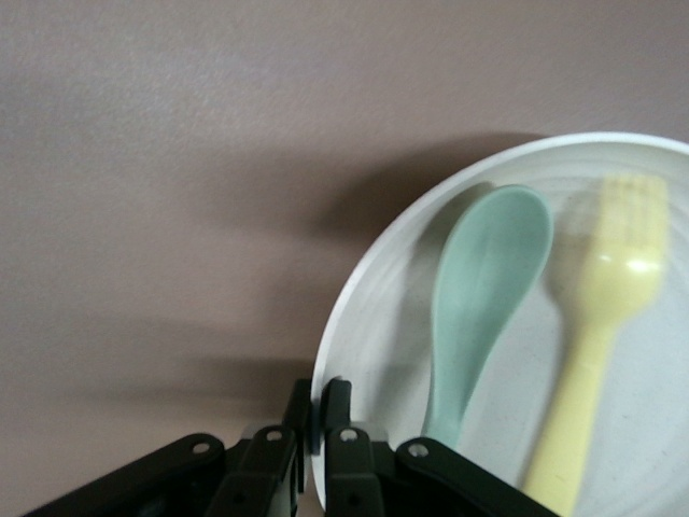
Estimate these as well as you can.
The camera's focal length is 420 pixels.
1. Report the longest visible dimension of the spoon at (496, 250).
8.2 centimeters.
